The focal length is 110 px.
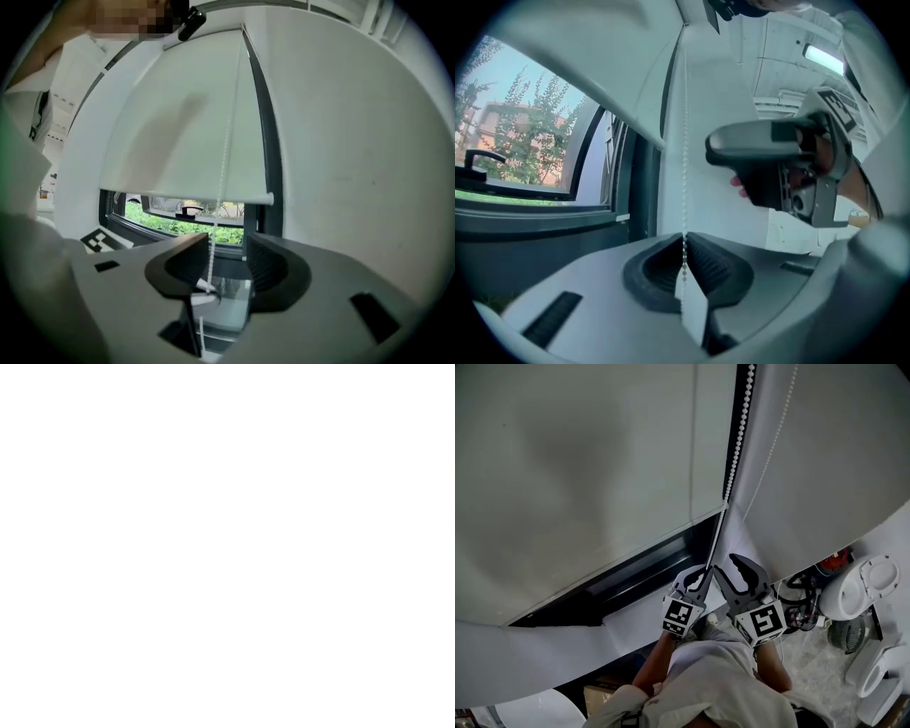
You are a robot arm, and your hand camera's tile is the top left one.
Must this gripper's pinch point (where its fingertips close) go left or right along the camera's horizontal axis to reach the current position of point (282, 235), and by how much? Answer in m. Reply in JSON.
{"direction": "right", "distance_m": 0.117}

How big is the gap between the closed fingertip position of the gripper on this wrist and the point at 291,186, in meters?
0.145

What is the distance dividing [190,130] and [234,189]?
189mm

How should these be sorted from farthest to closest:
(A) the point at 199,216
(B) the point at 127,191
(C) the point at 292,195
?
(A) the point at 199,216 > (B) the point at 127,191 > (C) the point at 292,195

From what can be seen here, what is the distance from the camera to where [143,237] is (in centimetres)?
30.6

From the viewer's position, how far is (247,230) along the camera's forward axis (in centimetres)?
23.8

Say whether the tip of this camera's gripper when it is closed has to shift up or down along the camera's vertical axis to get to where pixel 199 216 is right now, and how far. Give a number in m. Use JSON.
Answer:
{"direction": "down", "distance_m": 0.136}

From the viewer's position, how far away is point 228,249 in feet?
0.822

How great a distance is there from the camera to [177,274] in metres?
0.052

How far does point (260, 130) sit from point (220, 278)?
408mm

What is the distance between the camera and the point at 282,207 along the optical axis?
20.0cm

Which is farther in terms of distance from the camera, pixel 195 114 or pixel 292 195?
pixel 195 114

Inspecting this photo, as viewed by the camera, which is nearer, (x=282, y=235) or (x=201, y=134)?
(x=282, y=235)

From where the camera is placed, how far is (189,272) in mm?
63

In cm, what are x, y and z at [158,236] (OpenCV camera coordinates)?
(-22.2, 17.9, 28.6)

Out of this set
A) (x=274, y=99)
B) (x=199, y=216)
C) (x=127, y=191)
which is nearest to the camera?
(x=274, y=99)

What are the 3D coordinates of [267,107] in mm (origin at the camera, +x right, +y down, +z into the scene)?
(107, -194, 244)

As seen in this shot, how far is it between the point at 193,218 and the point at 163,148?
1.293 ft

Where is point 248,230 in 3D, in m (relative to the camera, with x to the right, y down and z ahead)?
(0.050, 0.118, 0.239)

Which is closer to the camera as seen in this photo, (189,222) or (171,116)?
(171,116)

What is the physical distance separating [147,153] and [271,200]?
1.156 feet

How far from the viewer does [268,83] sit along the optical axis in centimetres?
24.6

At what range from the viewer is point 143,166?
0.266 meters

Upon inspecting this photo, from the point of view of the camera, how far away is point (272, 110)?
9.43 inches

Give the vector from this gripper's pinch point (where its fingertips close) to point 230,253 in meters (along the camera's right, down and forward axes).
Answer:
(0.015, 0.129, 0.130)

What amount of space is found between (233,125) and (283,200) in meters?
0.204

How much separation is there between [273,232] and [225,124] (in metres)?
0.267
